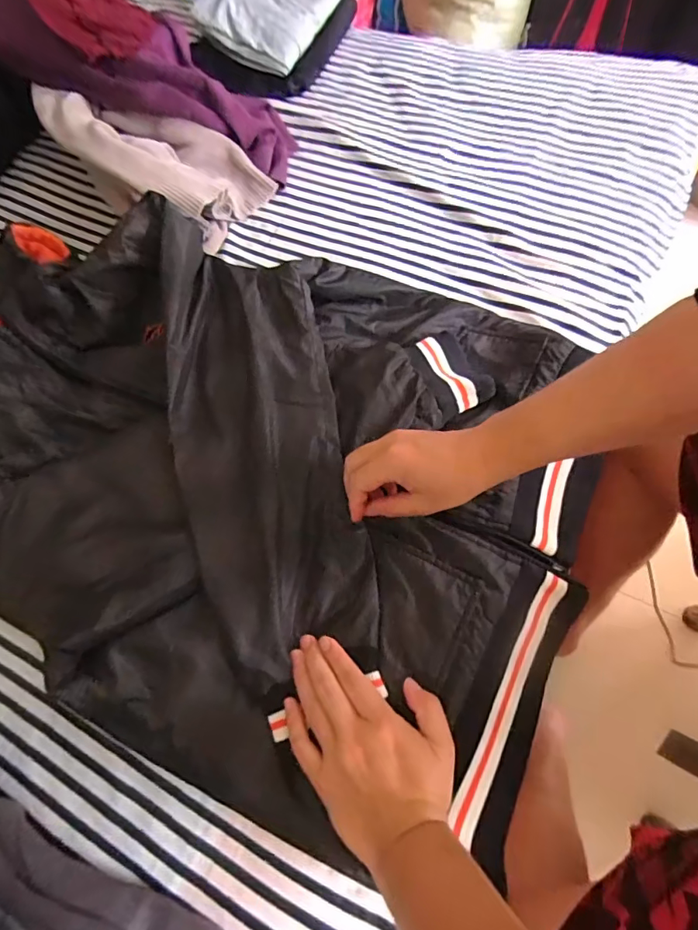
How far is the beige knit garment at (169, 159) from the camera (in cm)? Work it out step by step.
Endpoints: (31, 87), (272, 198)
Real size: about 36.1 cm
Apparent size = sqrt((272 - 31)^2 + (198 - 87)^2) = 265 px
Focal length: about 470 px
Distance = focal length * real size / apparent size = 470 * 36.1 / 265 = 64.0 cm
